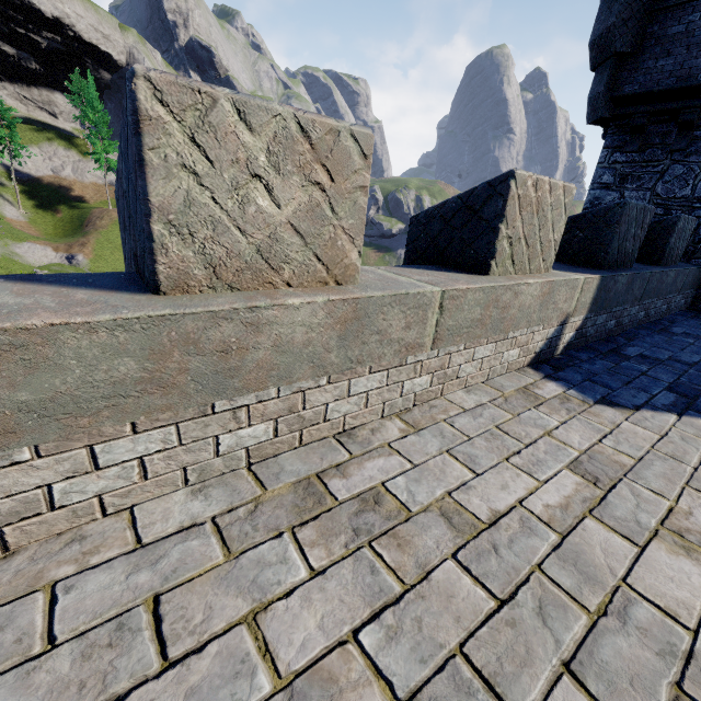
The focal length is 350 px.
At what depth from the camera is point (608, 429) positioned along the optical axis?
3084mm

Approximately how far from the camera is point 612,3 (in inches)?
346

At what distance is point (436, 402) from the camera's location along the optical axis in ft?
10.6

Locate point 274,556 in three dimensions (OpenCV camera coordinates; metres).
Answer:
(-0.36, 0.99, 1.67)

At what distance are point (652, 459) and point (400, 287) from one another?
236cm

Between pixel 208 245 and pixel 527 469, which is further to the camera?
pixel 527 469

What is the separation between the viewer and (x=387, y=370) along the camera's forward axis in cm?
271

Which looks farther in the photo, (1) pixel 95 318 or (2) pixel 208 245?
(2) pixel 208 245

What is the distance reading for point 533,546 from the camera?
6.14 feet

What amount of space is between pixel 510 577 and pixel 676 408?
3.27 metres

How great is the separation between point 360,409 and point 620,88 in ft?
39.3

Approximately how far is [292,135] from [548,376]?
369 centimetres

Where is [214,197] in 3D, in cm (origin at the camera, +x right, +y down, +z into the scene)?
(-70, -79, 180)

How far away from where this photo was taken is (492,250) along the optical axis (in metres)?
3.47

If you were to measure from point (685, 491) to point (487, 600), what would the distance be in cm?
189

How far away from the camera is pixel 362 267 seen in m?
3.27

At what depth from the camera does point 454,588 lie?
5.34ft

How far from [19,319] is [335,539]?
1.70 meters

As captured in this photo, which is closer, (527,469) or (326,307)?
(326,307)

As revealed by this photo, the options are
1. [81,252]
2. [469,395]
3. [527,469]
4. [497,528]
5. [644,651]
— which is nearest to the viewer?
[644,651]

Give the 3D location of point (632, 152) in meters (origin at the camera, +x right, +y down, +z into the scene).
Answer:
(7.63, -5.35, 9.48)

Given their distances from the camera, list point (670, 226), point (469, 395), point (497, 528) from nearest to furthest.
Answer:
point (497, 528), point (469, 395), point (670, 226)

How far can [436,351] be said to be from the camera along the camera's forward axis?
118 inches
